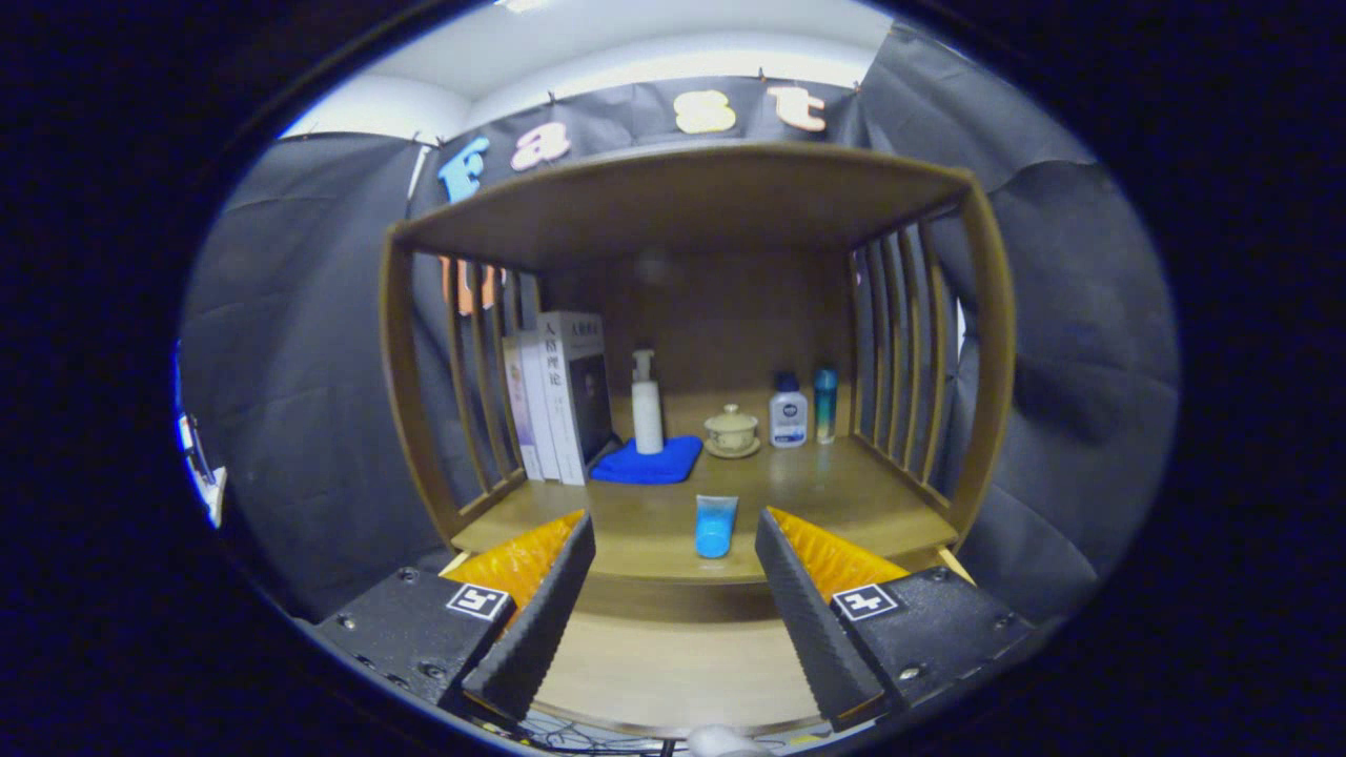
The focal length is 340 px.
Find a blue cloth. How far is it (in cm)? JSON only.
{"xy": [628, 466], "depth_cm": 46.7}
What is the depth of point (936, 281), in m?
0.26
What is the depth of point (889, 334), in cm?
38.0
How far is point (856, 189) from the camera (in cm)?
23.6
